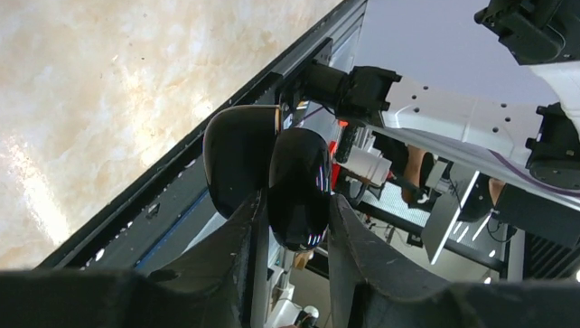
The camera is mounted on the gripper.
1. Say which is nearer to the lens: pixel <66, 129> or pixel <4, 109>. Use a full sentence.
Weighing pixel <66, 129> against pixel <4, 109> for camera distance, the nearer is pixel <4, 109>.
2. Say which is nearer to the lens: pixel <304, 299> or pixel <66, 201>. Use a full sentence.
Weighing pixel <304, 299> against pixel <66, 201> for camera distance, the nearer is pixel <66, 201>.
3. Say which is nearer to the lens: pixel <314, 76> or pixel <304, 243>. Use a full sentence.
Weighing pixel <314, 76> against pixel <304, 243> for camera distance, the nearer is pixel <304, 243>.
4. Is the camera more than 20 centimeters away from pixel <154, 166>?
yep
